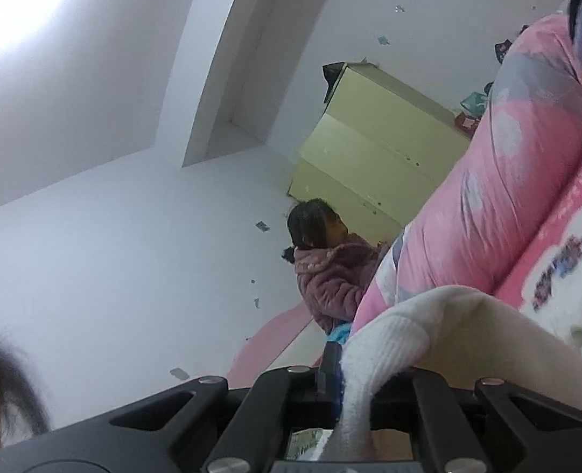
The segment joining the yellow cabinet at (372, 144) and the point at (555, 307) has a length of 7.3 feet.
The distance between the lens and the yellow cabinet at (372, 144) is 8.3 feet.
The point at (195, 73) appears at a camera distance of 8.3 feet.
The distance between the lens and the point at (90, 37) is 6.4 feet.
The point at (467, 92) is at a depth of 7.9 feet.
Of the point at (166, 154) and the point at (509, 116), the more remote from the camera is the point at (166, 154).
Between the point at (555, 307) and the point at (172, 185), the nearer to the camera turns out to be the point at (555, 307).
